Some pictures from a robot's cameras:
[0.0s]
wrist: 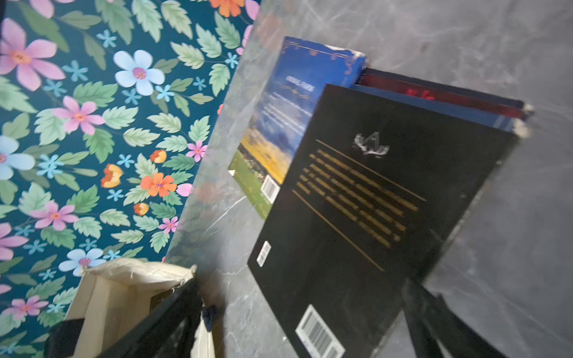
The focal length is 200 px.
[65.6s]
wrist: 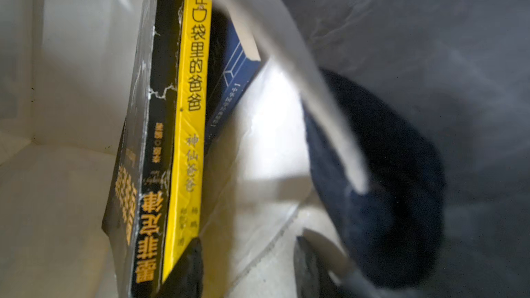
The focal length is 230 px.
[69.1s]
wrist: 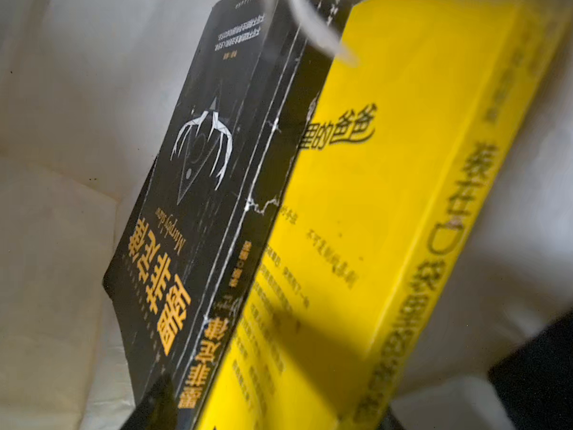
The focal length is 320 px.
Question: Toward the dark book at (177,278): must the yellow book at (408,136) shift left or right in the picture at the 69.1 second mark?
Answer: Left

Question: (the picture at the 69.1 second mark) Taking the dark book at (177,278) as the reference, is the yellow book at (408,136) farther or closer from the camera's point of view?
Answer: Closer

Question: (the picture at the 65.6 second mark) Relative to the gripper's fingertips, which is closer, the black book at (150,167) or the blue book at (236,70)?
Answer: The black book

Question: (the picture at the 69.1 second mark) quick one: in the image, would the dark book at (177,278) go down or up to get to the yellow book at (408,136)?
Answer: Up

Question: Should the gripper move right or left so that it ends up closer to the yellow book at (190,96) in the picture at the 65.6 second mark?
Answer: Left

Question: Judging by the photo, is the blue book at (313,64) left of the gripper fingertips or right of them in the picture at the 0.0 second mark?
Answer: Right

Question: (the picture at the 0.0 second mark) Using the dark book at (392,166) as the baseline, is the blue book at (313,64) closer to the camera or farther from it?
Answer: Farther

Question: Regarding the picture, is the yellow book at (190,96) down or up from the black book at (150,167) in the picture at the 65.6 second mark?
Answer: Up

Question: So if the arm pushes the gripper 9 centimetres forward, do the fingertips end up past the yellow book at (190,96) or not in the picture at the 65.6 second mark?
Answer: Yes

